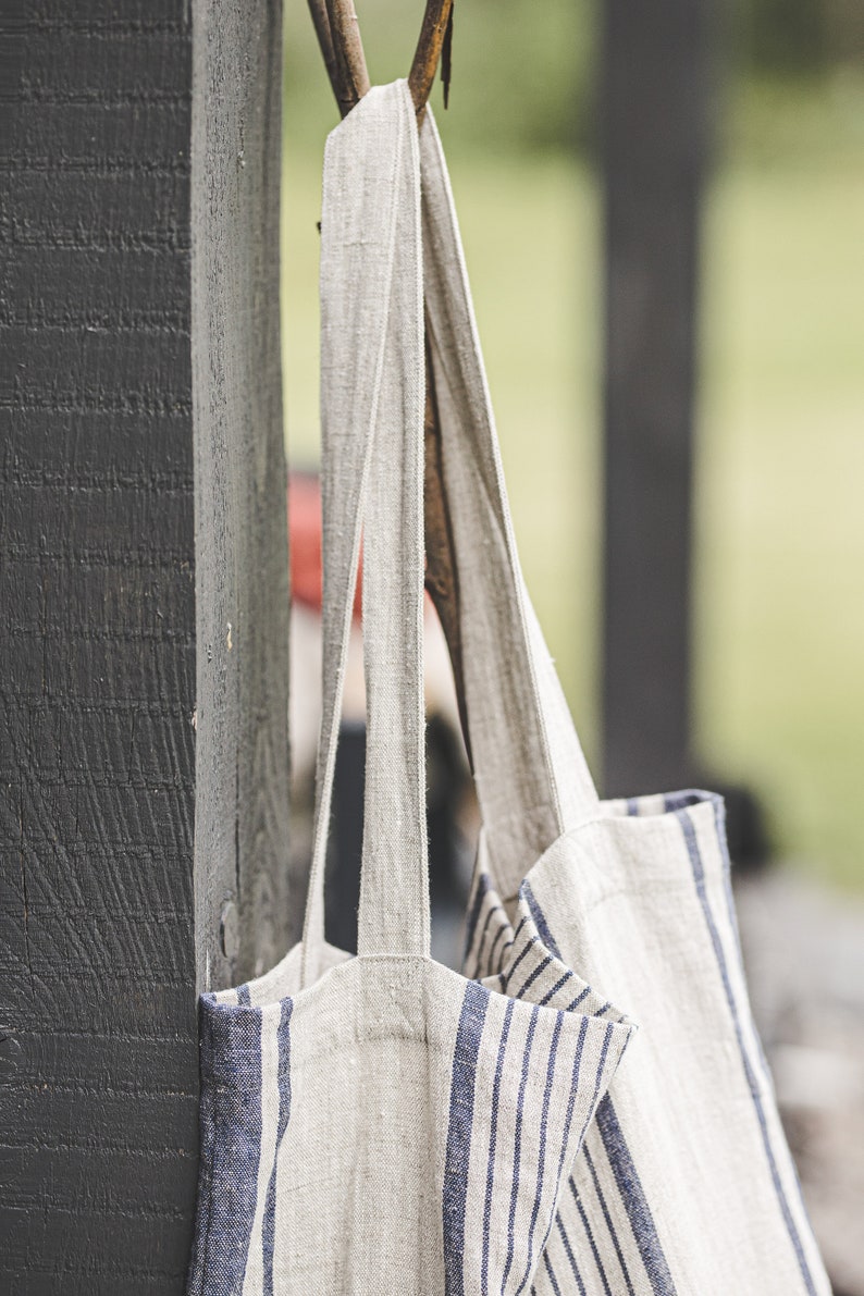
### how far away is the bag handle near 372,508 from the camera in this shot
0.676 m

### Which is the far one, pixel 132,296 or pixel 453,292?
pixel 453,292

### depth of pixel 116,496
0.622 m

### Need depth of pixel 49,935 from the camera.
0.640 m

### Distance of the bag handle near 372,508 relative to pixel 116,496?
0.100 m

